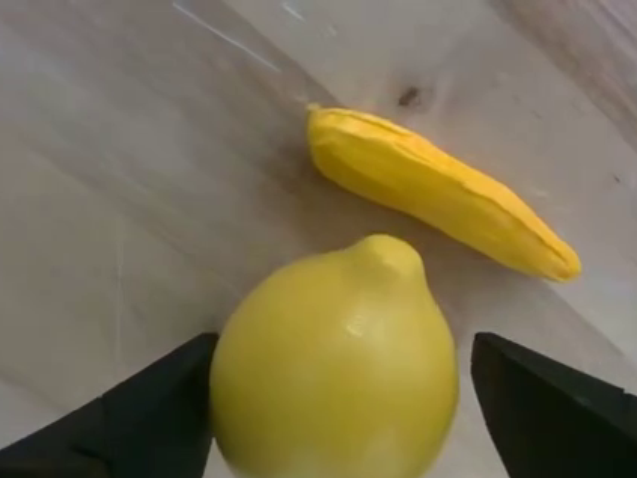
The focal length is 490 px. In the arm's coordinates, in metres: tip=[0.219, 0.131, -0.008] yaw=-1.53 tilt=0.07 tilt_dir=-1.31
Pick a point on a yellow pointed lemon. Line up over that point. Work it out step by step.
Yellow pointed lemon: at (335, 376)
Going straight down, the gripper lands at: (360, 351)
Error right in the picture ≈ -0.010 m
Error up in the picture ≈ 0.012 m, after correcting for the viewing angle (in raw pixels, the point is below the landing spot)
Picture right, in the arm's axes = (cos(yaw), sin(yaw)) = (cos(-1.53), sin(-1.53)) = (0.041, -0.999)
Picture up, in the arm's axes = (-sin(yaw), cos(yaw)) = (0.999, 0.041)
Move = error right × picture right + error up × picture up = -0.010 × (0.041, -0.999) + 0.012 × (0.999, 0.041) = (0.012, 0.010) m
New position = tip + move = (0.219, 0.131) + (0.012, 0.010) = (0.231, 0.141) m
Distance to move = √(0.012² + 0.010²) = 0.016 m
Lined up already (within 0.02 m)? 0.016 < 0.02, so yes
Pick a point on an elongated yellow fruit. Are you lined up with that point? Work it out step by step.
Elongated yellow fruit: at (378, 159)
Going straight down, the gripper lands at: (360, 351)
Error right in the picture ≈ 0.000 m
Error up in the picture ≈ 0.043 m
Picture right, in the arm's axes = (cos(yaw), sin(yaw)) = (cos(-1.53), sin(-1.53)) = (0.041, -0.999)
Picture up, in the arm's axes = (-sin(yaw), cos(yaw)) = (0.999, 0.041)
Move = error right × picture right + error up × picture up = 0.000 × (0.041, -0.999) + 0.043 × (0.999, 0.041) = (0.043, 0.002) m
New position = tip + move = (0.219, 0.131) + (0.043, 0.002) = (0.262, 0.133) m
Distance to move = √(0.043² + 0.002²) = 0.043 m
Lined up (within 0.02 m)? 0.043 ≥ 0.02, so no
